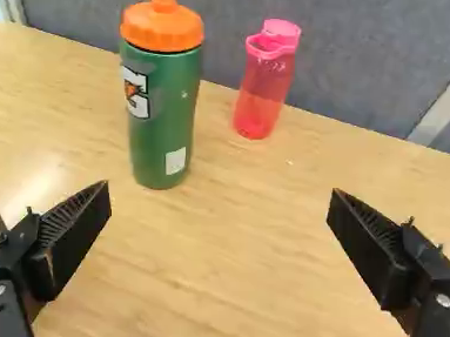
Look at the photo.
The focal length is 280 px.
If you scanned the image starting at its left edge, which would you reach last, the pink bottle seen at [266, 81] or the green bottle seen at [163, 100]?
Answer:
The pink bottle
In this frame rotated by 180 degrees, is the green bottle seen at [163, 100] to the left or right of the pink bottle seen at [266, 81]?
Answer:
Right
